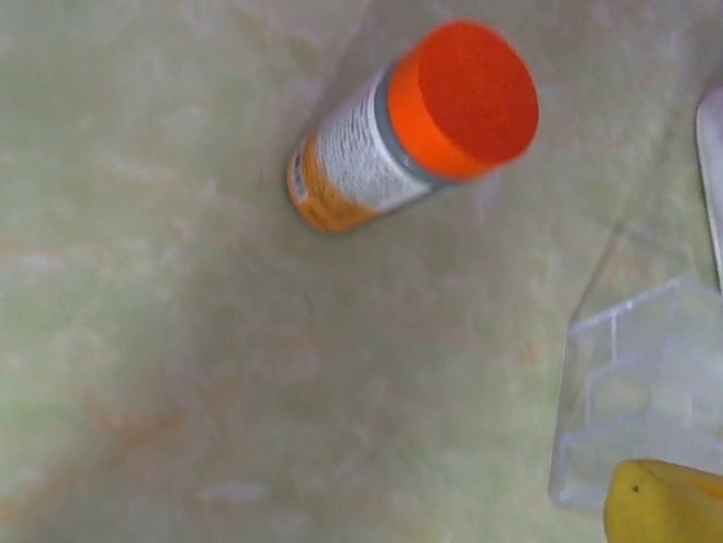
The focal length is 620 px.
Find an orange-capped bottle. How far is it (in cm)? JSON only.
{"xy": [449, 111], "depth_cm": 19.6}
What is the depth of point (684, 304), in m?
0.39
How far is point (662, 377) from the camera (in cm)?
36.7
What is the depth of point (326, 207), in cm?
26.4
